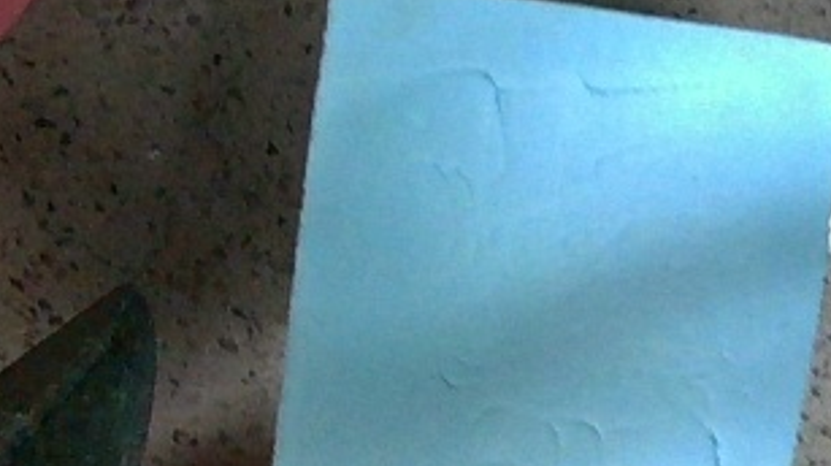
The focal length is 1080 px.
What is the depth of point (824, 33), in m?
0.182
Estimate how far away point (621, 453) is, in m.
0.124
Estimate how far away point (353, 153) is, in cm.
11.8
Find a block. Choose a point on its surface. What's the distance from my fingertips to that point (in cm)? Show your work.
Where the fingertips would meet: at (608, 332), depth: about 10.2 cm
Block: at (564, 256), depth: about 12.1 cm
Ahead = object depth - fingertip depth = 12.1 - 10.2 = 1.9 cm
Right of the fingertips: about -0.3 cm
Down from the fingertips: about -0.5 cm
Distance = sqrt(ahead^2 + right^2 + down^2) = sqrt(1.9^2 + (-0.3)^2 + (-0.5)^2) = 2.0 cm
